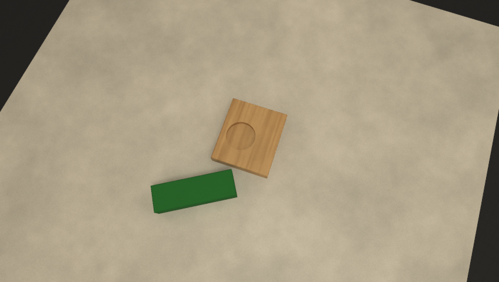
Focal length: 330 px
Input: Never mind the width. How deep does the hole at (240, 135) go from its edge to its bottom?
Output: 0.5 centimeters
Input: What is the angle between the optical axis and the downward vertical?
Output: 16 degrees
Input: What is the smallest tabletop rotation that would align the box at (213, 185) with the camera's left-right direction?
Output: 12 degrees
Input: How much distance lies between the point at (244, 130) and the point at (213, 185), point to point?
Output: 6.0 centimeters
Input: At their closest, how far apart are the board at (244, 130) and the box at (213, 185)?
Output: 0.4 centimeters
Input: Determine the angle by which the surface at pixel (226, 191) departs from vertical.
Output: 90 degrees
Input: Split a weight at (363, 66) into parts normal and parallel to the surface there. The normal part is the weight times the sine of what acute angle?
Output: 90 degrees
